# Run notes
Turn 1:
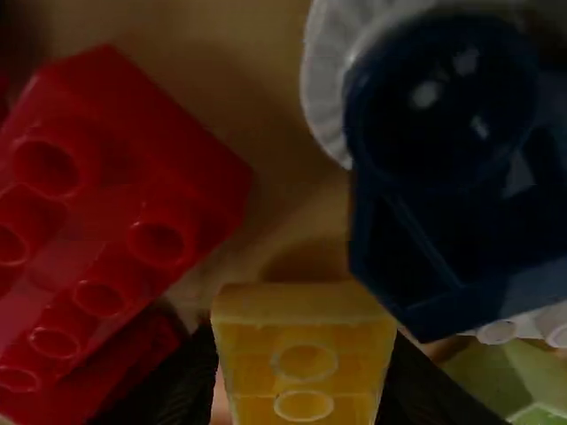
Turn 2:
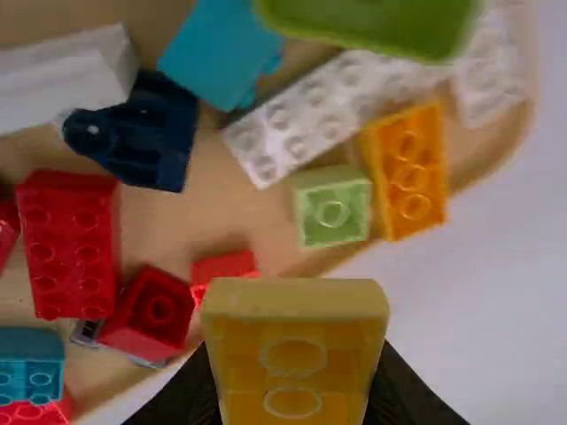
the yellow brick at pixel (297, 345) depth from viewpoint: 2.6 inches
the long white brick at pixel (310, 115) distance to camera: 5.8 inches
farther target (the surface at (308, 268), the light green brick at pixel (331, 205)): the surface at (308, 268)
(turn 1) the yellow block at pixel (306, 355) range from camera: 2.7 inches
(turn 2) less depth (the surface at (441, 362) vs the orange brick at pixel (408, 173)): the orange brick at pixel (408, 173)
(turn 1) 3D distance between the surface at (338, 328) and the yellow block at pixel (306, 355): 0.4 inches
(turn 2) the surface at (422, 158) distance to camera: 6.2 inches
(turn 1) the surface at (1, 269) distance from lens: 2.1 inches
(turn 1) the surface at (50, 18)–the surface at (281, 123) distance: 1.6 inches
